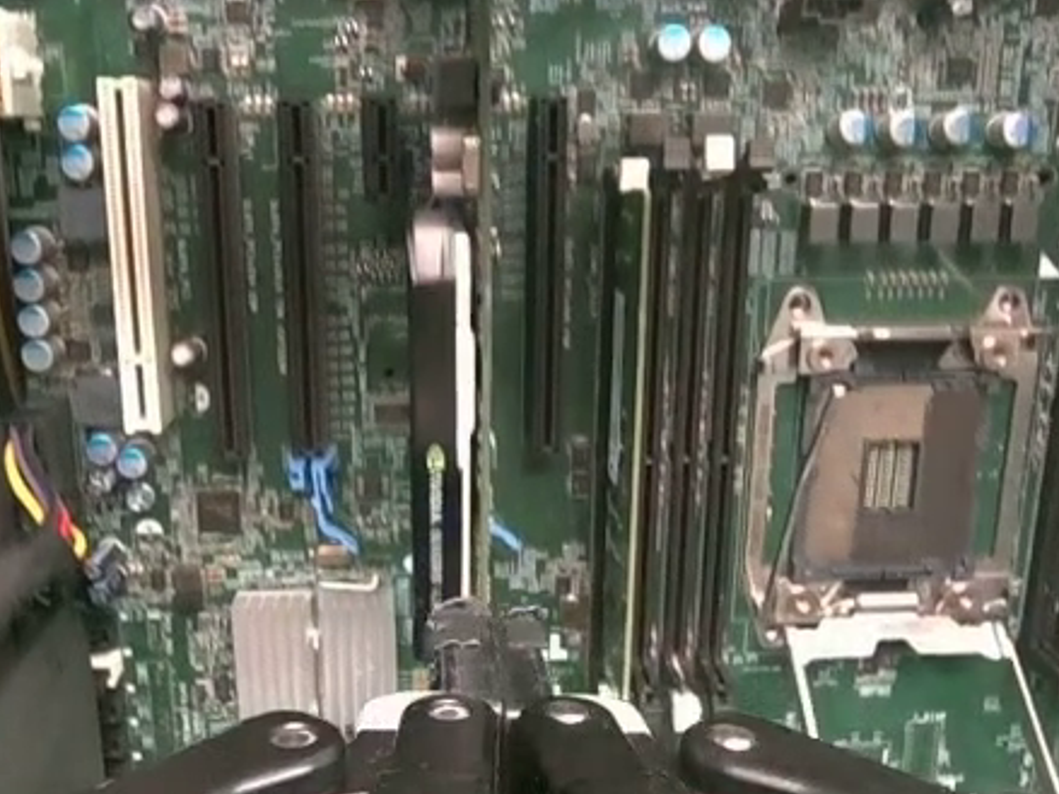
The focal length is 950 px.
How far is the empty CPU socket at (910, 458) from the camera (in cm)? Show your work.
Real size: about 7.5 cm
Edges: (750, 455), (1018, 461)
Size in pixels = sqrt((1018 - 750)^2 + (461 - 455)^2) = 268 px
Distance from the camera = focal length * real size / size in pixels = 950 * 7.5 / 268 = 26.6 cm
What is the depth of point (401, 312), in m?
0.247
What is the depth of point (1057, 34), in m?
0.235
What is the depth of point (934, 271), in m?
0.247
